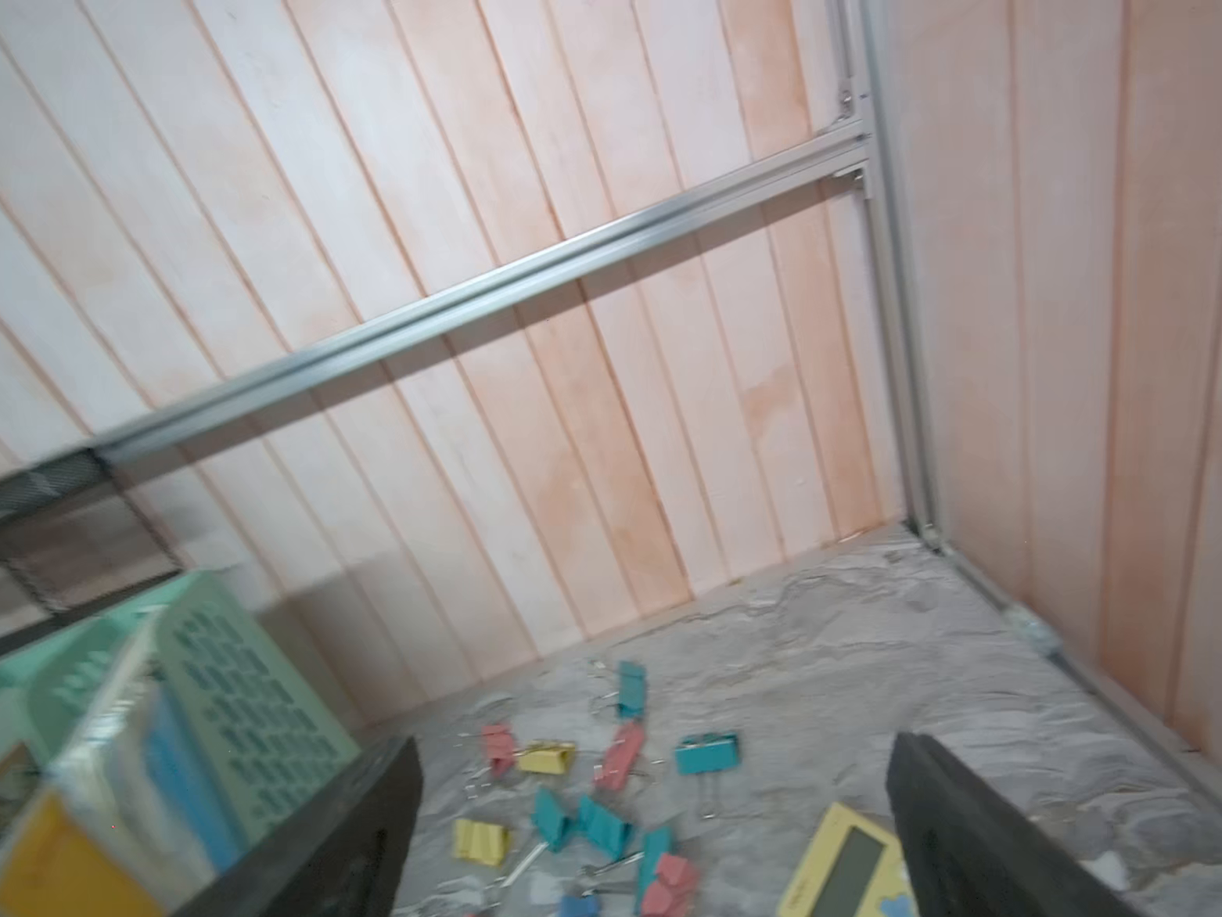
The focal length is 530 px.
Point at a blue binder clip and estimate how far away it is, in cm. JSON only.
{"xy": [606, 832], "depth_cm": 40.5}
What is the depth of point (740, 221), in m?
0.485
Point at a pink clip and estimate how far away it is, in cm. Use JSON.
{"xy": [622, 751], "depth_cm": 45.7}
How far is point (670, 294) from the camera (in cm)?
50.5
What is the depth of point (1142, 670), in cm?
35.9
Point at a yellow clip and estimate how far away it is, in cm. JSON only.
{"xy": [481, 843], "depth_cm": 43.1}
